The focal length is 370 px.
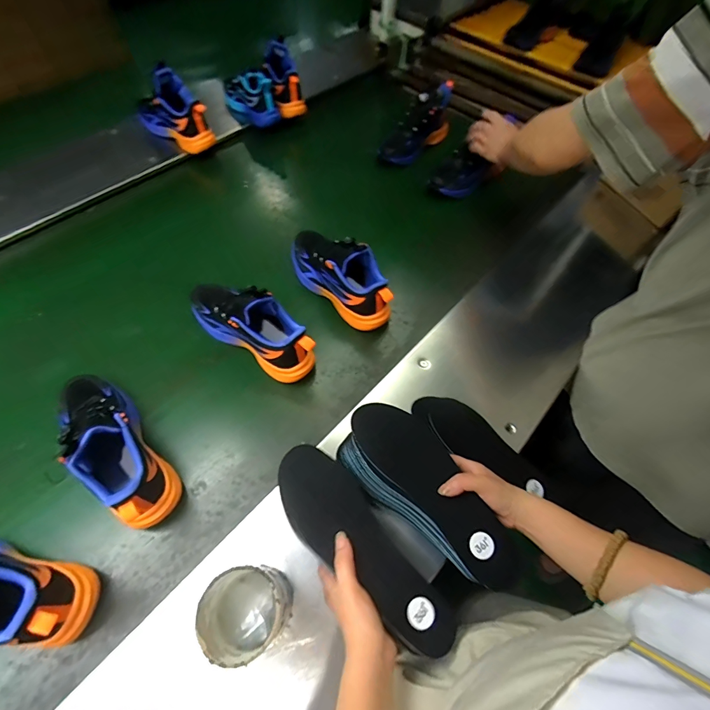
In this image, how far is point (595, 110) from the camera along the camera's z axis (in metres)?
0.505

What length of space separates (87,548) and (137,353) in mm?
312

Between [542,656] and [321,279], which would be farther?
[321,279]

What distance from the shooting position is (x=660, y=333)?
48.9 cm

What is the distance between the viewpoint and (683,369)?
0.461 m

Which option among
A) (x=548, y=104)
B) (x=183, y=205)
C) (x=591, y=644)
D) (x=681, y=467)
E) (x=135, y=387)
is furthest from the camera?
(x=548, y=104)

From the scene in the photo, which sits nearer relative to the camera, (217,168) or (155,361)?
(155,361)

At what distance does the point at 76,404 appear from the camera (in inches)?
21.90

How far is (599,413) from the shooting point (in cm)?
57.1

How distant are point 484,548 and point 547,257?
0.942m

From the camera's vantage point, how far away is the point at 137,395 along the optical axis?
0.659 meters

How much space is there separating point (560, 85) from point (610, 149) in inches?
54.64

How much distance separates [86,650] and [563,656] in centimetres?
53.5

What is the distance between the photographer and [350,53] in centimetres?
149.5

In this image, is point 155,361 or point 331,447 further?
point 155,361

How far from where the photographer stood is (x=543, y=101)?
150.5 centimetres

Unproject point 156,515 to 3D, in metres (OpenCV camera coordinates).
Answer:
(-0.264, 0.214, 0.494)

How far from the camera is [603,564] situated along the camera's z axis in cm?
36.4

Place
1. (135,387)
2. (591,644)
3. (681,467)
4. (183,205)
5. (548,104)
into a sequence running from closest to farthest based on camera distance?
(591,644), (681,467), (135,387), (183,205), (548,104)

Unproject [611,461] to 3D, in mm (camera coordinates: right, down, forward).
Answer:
(379, 158, 549)

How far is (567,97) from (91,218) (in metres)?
1.771

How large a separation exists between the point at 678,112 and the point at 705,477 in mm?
457

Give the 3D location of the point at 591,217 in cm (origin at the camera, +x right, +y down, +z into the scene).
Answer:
(66.2, -38.4, 103.9)
